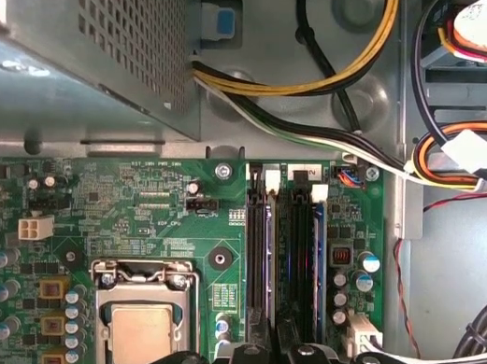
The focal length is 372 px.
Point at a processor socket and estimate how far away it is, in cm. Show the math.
Location: (142, 335)
Edge pixels: (95, 323), (199, 317)
Apparent size = sqrt((199 - 95)^2 + (323 - 317)^2) = 104 px
True size: about 5.0 cm
Distance = focal length * true size / apparent size = 372 * 5.0 / 104 = 17.9 cm
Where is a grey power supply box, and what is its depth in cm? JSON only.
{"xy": [91, 36], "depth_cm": 6.5}
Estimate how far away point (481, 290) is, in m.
0.20
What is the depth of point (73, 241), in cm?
18.4
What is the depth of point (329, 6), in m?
0.19
